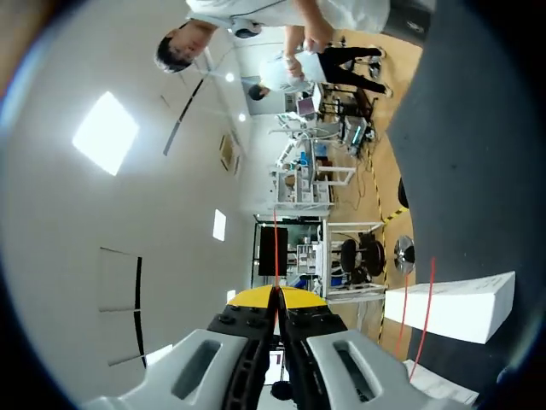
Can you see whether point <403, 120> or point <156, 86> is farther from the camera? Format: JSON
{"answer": "point <156, 86>"}
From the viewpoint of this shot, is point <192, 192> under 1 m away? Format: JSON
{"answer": false}
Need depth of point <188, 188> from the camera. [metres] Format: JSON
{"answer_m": 2.50}
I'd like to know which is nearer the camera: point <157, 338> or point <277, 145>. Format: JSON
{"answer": "point <157, 338>"}
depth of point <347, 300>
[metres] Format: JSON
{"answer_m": 1.58}
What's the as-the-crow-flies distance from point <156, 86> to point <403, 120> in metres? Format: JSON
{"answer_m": 2.42}
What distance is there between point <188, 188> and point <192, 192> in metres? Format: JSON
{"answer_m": 0.15}
